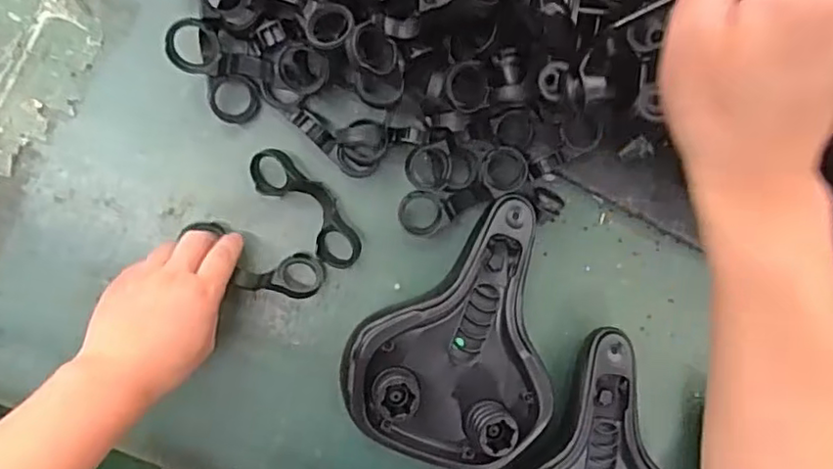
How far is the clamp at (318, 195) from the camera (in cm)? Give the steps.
Edges: (257, 152), (356, 261)
Physical size ≈ 13.4 cm
Size in the image = √((356 - 257)² + (261 - 152)²) = 147 px
Focal length ≈ 630 px
Depth = focal length · physical size / size in the image = 630 · 13.4 / 147 = 57.4 cm
